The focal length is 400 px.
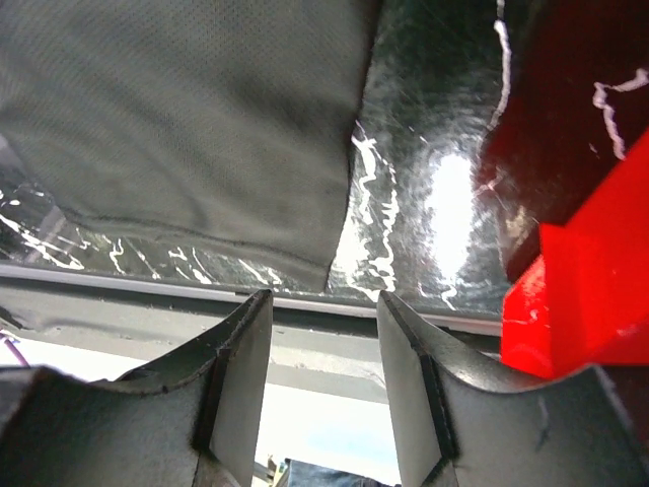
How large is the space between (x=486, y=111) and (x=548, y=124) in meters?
0.018

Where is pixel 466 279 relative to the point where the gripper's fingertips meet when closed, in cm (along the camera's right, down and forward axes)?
(6.5, -0.5, 3.1)

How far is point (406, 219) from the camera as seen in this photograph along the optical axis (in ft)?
0.519

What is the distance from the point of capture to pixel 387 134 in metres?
0.128

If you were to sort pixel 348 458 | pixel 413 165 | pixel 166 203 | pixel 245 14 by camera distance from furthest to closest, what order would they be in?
pixel 348 458 > pixel 166 203 > pixel 413 165 > pixel 245 14

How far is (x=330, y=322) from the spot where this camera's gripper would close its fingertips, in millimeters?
109

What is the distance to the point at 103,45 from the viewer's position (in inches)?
4.95

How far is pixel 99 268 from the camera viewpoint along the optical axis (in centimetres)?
26.1

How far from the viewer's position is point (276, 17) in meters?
0.107

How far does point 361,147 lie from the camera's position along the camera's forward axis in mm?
135

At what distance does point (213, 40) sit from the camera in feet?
0.380

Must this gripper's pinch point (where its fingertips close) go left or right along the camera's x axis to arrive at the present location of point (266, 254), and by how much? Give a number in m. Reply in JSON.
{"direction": "left", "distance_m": 0.030}

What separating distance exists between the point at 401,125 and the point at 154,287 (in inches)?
8.42

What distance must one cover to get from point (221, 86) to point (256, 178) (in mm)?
40

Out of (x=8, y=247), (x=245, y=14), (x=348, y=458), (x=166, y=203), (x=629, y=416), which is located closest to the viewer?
(x=629, y=416)

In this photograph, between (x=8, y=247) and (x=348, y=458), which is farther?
(x=348, y=458)

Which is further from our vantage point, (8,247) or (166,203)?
(8,247)

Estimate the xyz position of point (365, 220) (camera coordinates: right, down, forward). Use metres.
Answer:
(0.015, -0.011, 0.164)

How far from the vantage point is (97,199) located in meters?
0.196

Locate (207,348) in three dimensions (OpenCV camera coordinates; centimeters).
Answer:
(-2.8, 2.3, 9.1)

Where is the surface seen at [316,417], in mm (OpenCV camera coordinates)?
(-13, 183, 428)

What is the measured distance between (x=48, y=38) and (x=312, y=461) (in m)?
0.665

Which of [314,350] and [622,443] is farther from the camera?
[314,350]

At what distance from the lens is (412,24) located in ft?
0.330

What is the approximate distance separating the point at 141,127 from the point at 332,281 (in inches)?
4.44

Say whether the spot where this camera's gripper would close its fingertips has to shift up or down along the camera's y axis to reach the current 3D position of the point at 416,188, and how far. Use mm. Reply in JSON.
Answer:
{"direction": "up", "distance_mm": 41}

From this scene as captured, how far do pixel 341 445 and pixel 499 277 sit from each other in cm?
42.6
